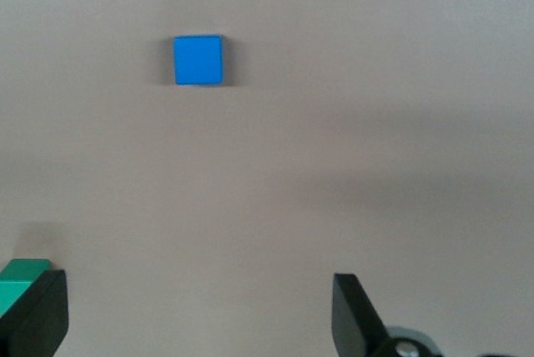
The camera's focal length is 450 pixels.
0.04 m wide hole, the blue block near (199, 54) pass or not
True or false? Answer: false
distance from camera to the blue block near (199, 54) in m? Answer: 0.471 m
